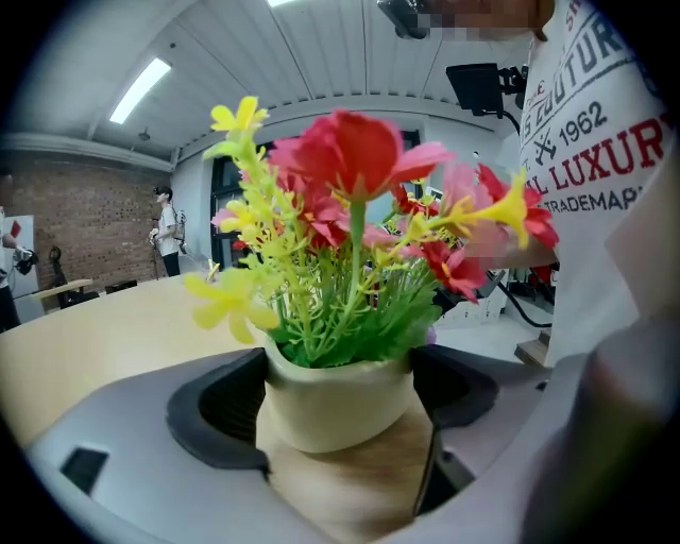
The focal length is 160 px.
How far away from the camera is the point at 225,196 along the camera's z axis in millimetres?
2434

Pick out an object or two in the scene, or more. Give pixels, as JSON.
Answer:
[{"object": "cream flower pot", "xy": [337, 400]}]
